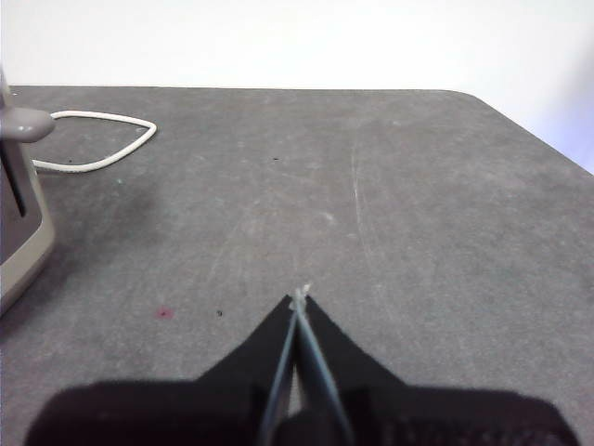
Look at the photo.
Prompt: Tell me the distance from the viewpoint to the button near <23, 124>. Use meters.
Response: around 0.230 m

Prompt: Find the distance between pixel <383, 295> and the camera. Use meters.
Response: around 0.312 m

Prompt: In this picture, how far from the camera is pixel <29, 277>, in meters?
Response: around 0.282 m

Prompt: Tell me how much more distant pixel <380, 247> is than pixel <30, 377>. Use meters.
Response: around 0.122 m

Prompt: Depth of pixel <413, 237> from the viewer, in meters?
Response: around 0.378 m

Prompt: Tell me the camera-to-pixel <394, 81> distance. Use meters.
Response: around 0.740 m

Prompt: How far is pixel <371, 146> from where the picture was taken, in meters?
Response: around 0.546 m

